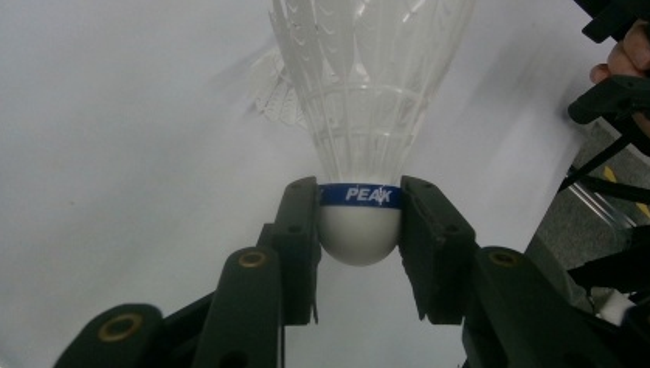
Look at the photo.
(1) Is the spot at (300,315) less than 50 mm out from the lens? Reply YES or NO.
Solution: NO.
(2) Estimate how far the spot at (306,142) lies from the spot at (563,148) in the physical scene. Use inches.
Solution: Roughly 9.8 in in a straight line.
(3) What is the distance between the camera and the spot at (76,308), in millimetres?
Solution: Close to 174 mm.
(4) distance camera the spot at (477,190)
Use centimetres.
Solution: The depth is 27.0 cm.
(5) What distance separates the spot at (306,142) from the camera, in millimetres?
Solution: It's about 240 mm away.
